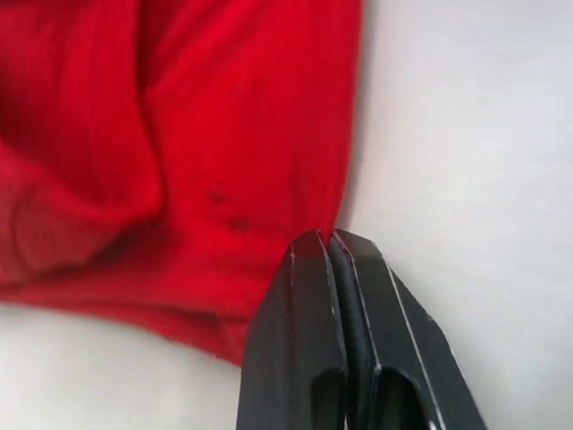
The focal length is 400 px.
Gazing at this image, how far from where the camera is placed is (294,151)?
0.108 meters

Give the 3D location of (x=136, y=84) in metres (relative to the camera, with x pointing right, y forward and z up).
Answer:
(-0.053, 0.141, 0.046)

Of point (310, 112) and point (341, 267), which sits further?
point (310, 112)

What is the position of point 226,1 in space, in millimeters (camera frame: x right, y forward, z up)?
(-20, 135, 73)

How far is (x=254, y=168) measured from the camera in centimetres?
11.1

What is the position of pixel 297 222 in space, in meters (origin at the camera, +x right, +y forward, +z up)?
(0.003, 0.099, -0.002)

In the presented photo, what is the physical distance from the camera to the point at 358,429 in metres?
0.063

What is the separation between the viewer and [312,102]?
0.357 ft

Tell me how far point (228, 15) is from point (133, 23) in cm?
3.8

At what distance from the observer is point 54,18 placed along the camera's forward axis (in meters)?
0.157

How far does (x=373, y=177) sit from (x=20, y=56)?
14.6 cm

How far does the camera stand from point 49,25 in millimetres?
157

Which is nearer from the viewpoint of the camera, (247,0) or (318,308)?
(318,308)

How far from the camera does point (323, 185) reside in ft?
0.333

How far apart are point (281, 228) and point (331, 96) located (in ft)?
0.123

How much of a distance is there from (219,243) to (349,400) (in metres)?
0.056

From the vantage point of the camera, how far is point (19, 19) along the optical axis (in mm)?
160

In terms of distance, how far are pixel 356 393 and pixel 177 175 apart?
84mm

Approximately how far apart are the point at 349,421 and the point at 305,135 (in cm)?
6.9

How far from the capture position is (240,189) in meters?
0.110

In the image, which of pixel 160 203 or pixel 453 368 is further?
pixel 160 203
